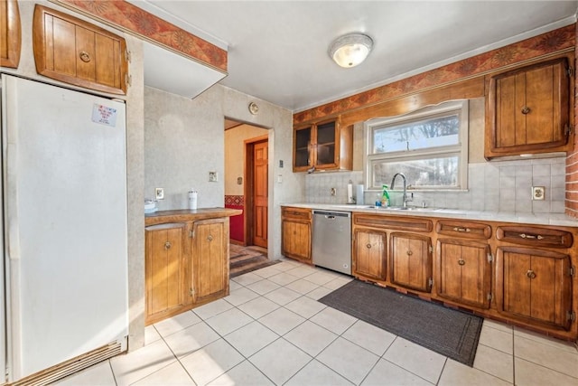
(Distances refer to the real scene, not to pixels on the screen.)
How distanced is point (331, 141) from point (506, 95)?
6.54ft

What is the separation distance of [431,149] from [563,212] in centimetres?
129

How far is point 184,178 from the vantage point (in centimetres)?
280

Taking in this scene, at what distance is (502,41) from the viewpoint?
2.18 m

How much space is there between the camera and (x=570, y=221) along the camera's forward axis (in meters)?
1.74

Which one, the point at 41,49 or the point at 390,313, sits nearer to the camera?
the point at 41,49

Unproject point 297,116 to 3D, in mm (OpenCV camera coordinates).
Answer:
(149, -1335, 4078)

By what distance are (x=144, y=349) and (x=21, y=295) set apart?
2.72 ft

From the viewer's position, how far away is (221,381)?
1.42 metres

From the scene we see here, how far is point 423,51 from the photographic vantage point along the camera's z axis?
93.1 inches

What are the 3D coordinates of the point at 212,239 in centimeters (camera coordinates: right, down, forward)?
(-78, 47, 239)

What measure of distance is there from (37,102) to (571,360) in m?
3.69

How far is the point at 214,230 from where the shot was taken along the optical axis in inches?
94.6

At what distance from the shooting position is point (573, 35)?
1902 mm

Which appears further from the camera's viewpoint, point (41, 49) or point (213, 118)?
point (213, 118)

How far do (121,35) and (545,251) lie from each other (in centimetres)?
351

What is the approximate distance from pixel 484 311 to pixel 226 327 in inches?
88.8

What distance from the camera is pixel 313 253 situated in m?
3.42

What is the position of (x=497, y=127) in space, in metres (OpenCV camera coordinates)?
(1.95, -0.61, 2.19)

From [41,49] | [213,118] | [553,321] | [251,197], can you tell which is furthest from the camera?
[251,197]

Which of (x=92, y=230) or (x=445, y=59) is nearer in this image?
(x=92, y=230)

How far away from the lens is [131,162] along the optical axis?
1.67 meters

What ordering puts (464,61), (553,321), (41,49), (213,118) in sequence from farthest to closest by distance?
(213,118)
(464,61)
(553,321)
(41,49)
